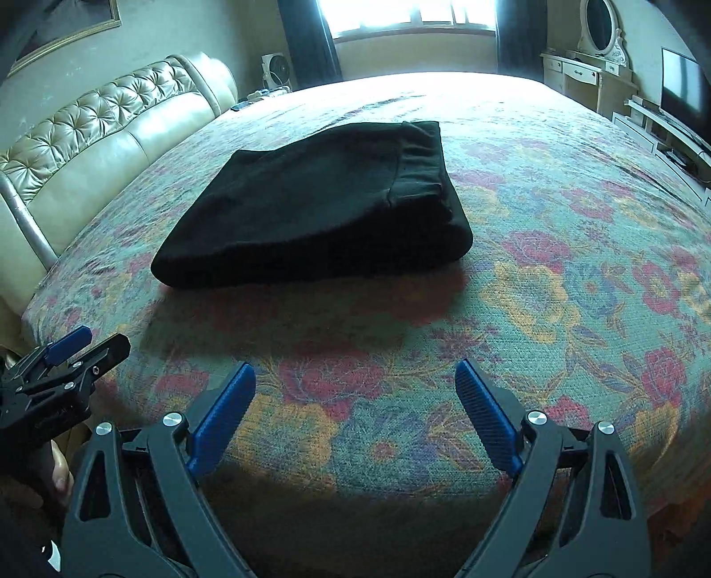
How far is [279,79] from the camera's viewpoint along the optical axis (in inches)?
77.21

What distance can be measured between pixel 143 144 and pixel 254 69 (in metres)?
1.725

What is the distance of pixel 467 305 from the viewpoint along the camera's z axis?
0.173m

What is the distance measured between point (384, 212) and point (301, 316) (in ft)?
0.313

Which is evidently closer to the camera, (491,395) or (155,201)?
(491,395)

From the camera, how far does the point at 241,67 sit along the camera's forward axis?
5.401 feet

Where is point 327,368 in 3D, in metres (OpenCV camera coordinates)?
(-0.016, 0.051, 0.162)

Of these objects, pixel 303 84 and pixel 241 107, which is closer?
pixel 241 107

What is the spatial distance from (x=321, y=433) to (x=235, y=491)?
0.224 feet

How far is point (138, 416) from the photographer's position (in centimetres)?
15.2

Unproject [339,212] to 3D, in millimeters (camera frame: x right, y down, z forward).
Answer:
(-11, -56, 202)

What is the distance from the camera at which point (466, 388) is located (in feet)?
0.320

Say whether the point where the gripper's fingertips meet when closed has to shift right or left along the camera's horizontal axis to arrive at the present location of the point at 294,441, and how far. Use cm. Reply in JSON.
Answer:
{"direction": "left", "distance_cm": 3.5}

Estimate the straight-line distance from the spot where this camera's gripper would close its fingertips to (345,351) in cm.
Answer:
4.0

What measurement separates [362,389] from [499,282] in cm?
12.3

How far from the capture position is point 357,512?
102 millimetres

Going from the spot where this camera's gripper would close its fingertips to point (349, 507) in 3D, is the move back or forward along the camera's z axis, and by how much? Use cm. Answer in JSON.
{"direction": "back", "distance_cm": 2.5}

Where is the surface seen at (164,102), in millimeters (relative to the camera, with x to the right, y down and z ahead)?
(-959, -927, 872)

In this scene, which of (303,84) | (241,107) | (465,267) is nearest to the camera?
(465,267)

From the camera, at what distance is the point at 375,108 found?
0.560 m

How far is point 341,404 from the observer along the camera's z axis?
5.71 inches

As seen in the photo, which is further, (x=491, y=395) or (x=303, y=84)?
(x=303, y=84)

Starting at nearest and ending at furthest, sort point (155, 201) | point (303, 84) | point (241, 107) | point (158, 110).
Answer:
point (155, 201)
point (158, 110)
point (241, 107)
point (303, 84)

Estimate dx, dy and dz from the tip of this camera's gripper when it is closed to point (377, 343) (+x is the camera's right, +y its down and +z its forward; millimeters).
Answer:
(13, 0, 39)

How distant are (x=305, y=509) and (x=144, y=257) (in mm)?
393

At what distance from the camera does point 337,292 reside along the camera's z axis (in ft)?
0.660

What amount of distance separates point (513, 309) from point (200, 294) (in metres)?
0.266
